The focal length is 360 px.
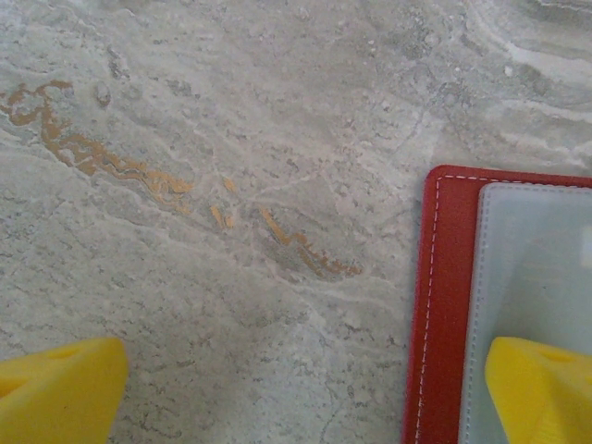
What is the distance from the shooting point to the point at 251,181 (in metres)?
0.11

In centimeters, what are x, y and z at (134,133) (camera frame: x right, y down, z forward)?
(-5.0, -2.7, 10.8)

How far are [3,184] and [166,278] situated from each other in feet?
0.19

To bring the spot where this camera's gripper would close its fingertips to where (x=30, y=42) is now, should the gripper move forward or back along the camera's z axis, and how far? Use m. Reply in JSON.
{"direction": "forward", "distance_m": 0.018}

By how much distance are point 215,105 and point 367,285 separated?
6.9 centimetres

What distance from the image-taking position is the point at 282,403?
0.334ft

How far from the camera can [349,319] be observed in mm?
103

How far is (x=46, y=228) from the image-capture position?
0.350ft

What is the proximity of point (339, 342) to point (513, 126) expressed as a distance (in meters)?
0.08

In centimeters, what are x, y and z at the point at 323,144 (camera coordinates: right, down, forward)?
(0.7, -2.3, 10.6)

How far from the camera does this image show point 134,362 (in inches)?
4.08

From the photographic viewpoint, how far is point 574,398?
0.210 ft

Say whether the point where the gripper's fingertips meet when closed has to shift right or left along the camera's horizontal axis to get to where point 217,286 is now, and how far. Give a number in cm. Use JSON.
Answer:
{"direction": "left", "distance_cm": 2.5}

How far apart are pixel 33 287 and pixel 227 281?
5.8 cm

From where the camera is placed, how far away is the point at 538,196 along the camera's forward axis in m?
0.10

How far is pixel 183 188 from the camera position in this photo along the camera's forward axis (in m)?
0.11

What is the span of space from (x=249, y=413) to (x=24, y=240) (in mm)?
84

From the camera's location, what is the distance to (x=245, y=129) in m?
0.11

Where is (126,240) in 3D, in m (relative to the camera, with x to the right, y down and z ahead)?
(-0.051, 0.005, 0.106)

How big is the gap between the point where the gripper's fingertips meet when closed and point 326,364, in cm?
1.2

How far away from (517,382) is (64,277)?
12.2cm

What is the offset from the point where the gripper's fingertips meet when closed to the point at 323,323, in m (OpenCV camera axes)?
(0.005, -0.006, 0.010)
